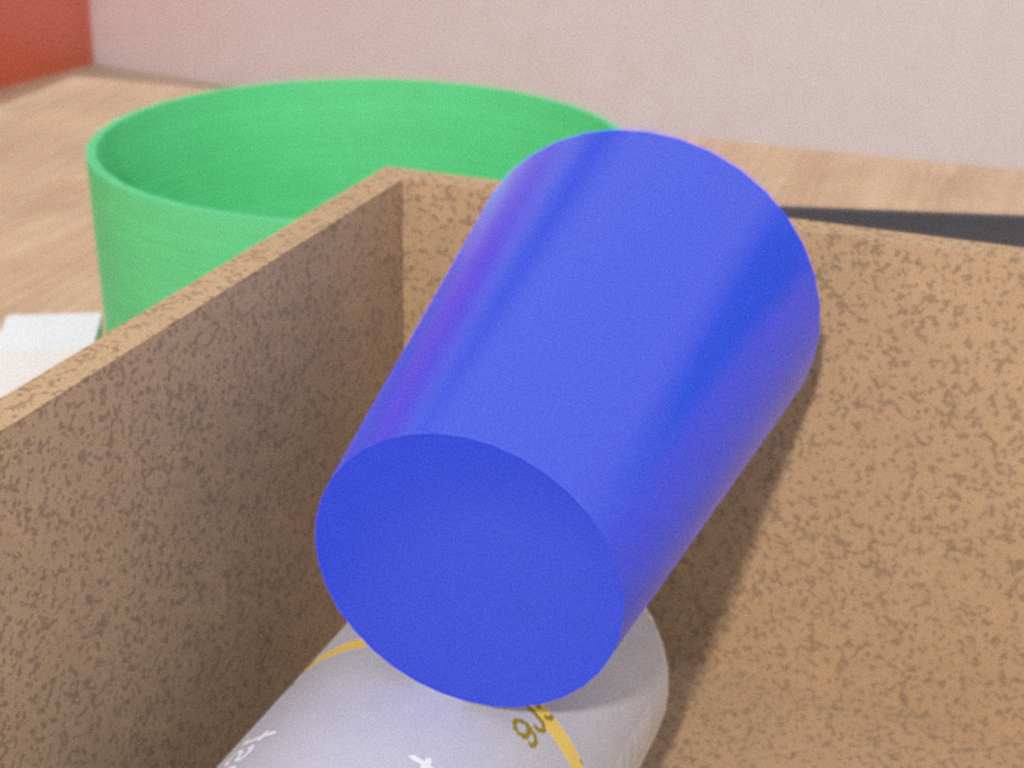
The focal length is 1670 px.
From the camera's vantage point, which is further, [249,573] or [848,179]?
[848,179]

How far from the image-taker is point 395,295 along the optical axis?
1.331 ft

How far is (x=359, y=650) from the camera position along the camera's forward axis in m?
0.306

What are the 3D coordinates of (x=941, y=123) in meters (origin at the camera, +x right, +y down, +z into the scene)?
(0.925, -0.561, 3.587)

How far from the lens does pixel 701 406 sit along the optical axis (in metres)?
0.294

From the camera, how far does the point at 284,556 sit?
0.371 metres

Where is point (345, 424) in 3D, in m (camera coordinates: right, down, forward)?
(-0.039, 0.009, 0.390)

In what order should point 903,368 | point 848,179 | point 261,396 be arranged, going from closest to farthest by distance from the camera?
point 261,396, point 903,368, point 848,179

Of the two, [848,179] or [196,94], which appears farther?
[848,179]

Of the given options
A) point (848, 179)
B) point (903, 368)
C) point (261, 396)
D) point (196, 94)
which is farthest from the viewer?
point (848, 179)

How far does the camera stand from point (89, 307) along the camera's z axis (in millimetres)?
650

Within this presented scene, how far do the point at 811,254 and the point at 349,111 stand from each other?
0.898 feet

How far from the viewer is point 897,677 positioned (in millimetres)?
400

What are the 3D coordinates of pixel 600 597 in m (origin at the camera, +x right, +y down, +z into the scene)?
(0.014, 0.034, 0.269)

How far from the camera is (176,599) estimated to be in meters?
0.328

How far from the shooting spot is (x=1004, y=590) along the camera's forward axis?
15.03 inches

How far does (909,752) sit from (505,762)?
0.140 m

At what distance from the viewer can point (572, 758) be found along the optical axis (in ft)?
0.988

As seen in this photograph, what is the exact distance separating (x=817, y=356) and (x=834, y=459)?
0.026 metres

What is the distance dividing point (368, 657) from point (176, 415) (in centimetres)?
5.9

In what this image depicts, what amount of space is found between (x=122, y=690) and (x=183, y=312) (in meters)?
0.072
